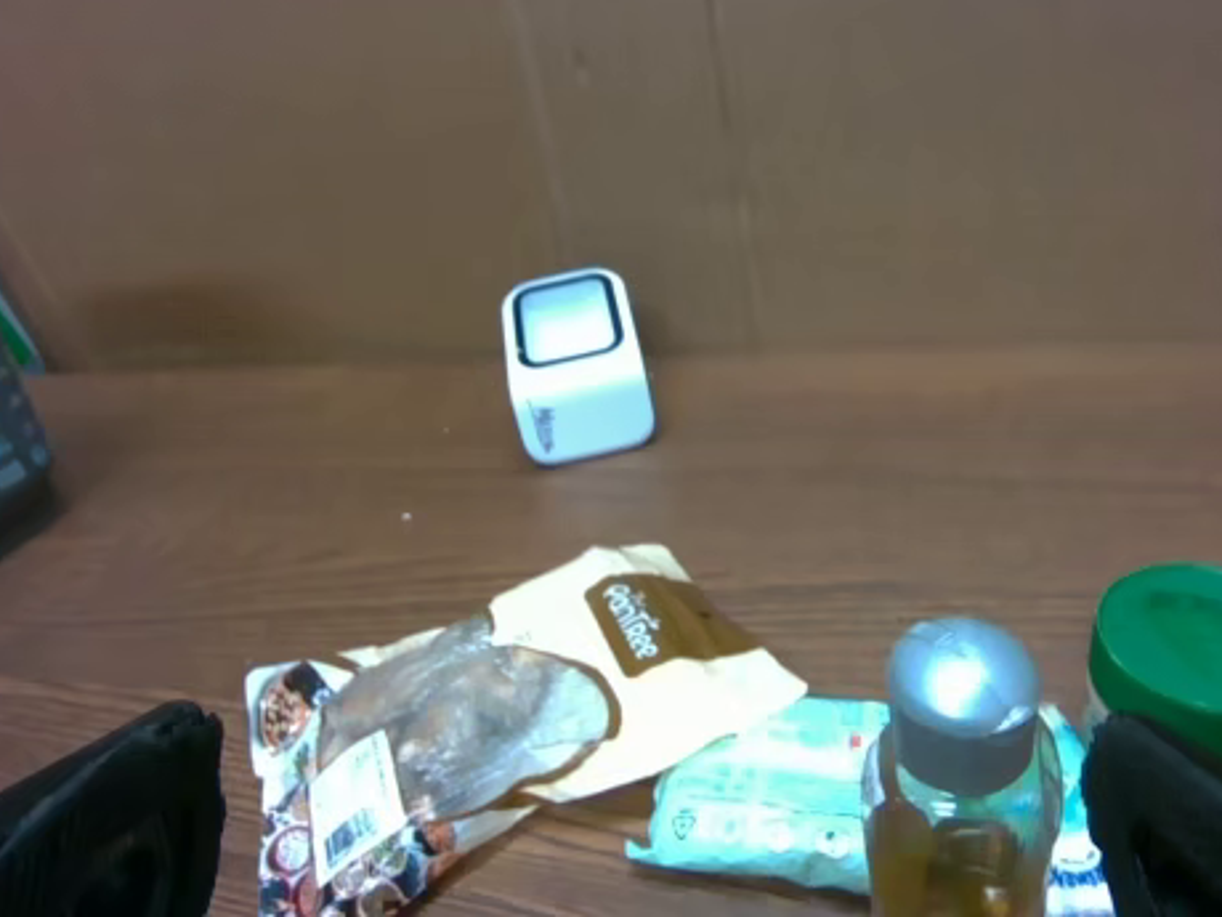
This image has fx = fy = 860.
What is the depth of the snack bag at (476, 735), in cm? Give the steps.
Real span ≈ 21.8 cm
Edge pixels: (265, 812), (747, 637)
Span in pixels = √((747 − 265)² + (812 − 637)²) = 513 px
Depth = focal length × real span / span in pixels = 860 × 21.8 / 513 = 36.5 cm
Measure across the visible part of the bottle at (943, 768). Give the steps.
Real span ≈ 4.3 cm
Edge pixels: (864, 768), (1058, 768)
Span in pixels = 1058 − 864 = 194 px
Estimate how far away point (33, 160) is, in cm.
79.6
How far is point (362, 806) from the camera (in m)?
0.336
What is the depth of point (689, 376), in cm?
66.4
